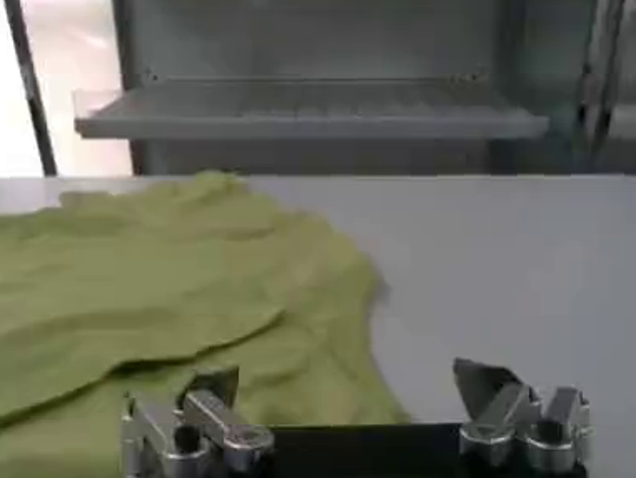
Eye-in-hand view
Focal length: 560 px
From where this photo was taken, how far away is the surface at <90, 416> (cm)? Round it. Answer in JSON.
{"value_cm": 24}
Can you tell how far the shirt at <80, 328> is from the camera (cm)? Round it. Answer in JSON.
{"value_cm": 30}
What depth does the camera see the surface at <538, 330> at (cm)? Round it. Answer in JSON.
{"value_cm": 30}
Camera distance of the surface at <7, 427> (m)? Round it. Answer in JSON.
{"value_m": 0.24}
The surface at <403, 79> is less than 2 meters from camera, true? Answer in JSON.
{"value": true}
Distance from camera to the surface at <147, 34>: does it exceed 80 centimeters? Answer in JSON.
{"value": true}
